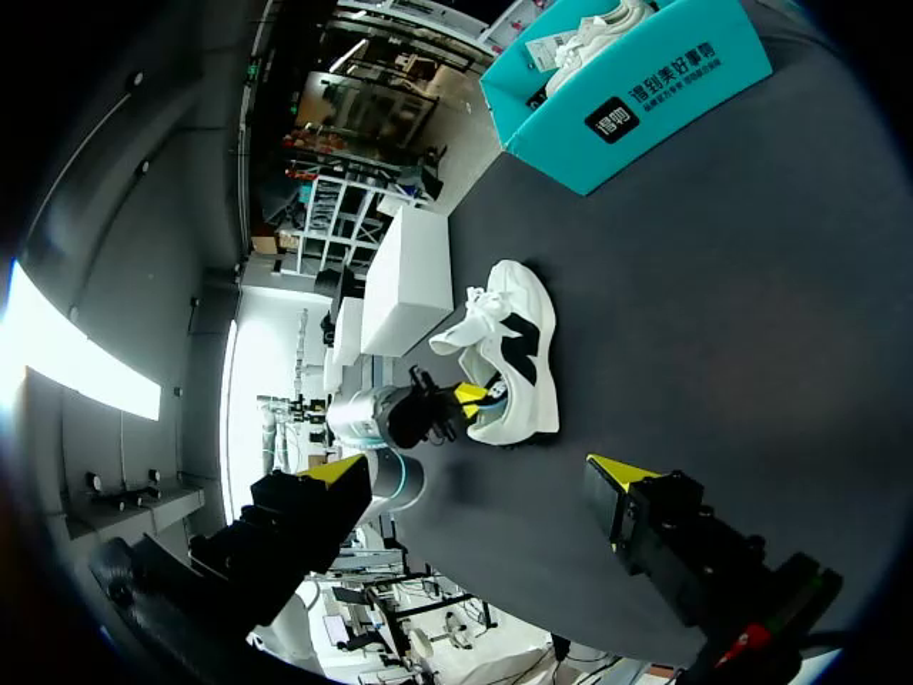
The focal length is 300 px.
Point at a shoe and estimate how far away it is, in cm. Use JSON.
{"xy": [505, 331], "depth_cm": 40.2}
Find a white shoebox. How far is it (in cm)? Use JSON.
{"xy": [407, 288], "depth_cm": 64.5}
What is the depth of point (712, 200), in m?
0.225
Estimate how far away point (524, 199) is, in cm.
51.5
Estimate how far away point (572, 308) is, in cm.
40.4
